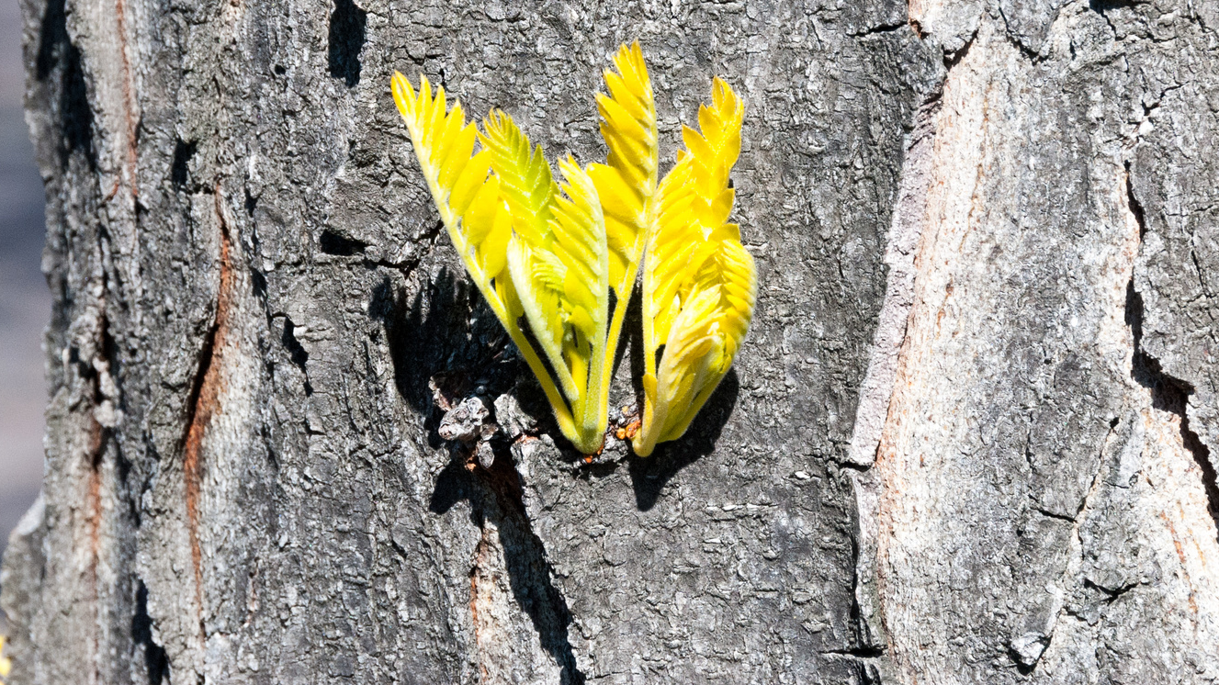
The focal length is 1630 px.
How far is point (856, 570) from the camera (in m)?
0.241
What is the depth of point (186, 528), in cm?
28.3
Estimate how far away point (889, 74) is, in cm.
23.9
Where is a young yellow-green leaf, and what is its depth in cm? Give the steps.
Location: (693, 275)
Edge pixels: (671, 437), (719, 79)
Apparent size = √((719 - 671)² + (437 - 79)²) = 361 px
Actual size ≈ 5.2 cm
Distance from the camera = focal length · actual size / apparent size = 1630 · 5.2 / 361 = 23.5 cm
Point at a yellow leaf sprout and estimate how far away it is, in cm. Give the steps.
Location: (598, 246)
Edge pixels: (402, 75), (716, 386)
Apparent size = √((716 - 402)² + (386 - 75)²) = 442 px
Actual size ≈ 6.4 cm
Distance from the camera = focal length · actual size / apparent size = 1630 · 6.4 / 442 = 23.6 cm
